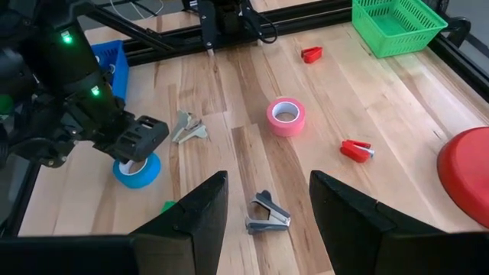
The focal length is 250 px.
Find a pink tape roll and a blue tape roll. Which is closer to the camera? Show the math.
Pink tape roll: pixel (287, 105), depth ~ 40.3 cm
Blue tape roll: pixel (136, 179), depth ~ 35.3 cm
Comparison: 35.3 < 40.3
Answer: blue tape roll
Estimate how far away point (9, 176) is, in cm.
38.6
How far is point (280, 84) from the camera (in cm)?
46.0
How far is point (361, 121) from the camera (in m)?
0.396
